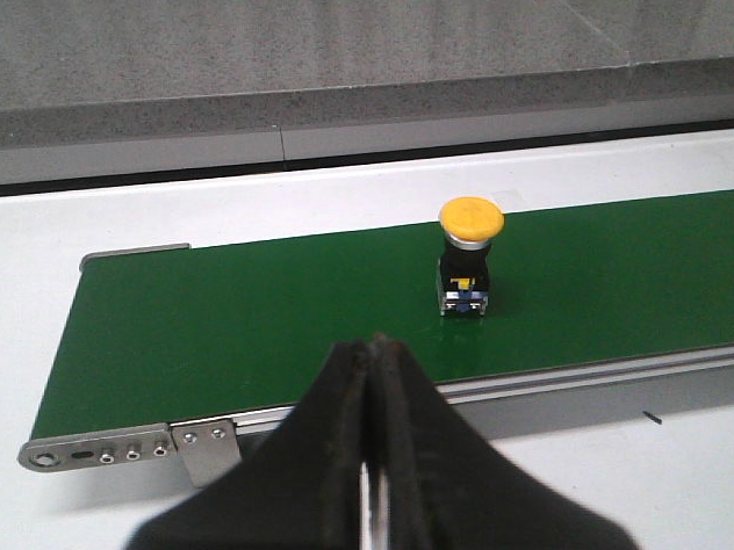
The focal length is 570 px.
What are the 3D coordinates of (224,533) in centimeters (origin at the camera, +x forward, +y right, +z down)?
(5.8, -1.4, 2.6)

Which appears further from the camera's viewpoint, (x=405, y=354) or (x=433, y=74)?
(x=433, y=74)

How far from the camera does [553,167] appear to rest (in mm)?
629

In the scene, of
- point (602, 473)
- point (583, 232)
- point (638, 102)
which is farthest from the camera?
point (638, 102)

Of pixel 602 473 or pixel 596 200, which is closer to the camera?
pixel 602 473

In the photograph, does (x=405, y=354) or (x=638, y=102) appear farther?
(x=638, y=102)

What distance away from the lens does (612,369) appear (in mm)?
355

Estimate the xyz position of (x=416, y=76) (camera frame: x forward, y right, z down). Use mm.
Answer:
(576, 51, -204)

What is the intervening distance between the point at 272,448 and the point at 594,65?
0.623m

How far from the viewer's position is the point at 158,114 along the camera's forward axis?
1.821ft

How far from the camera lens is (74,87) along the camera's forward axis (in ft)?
1.824

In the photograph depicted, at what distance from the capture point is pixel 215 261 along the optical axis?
422 mm

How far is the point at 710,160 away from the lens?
2.086ft

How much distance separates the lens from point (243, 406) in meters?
0.331

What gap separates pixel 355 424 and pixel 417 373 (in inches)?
0.69

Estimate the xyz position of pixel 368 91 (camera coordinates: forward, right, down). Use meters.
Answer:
(0.568, 0.002, -0.186)

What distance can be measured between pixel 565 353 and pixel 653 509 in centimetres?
10.7

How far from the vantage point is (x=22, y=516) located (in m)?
0.356

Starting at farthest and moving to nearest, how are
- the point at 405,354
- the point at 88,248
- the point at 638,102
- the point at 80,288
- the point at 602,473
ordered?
the point at 638,102 → the point at 88,248 → the point at 80,288 → the point at 602,473 → the point at 405,354

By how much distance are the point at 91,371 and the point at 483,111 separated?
1.501 ft

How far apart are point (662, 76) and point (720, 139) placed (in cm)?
12.8

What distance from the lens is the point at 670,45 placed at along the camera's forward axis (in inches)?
24.84

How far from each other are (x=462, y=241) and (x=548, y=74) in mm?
339
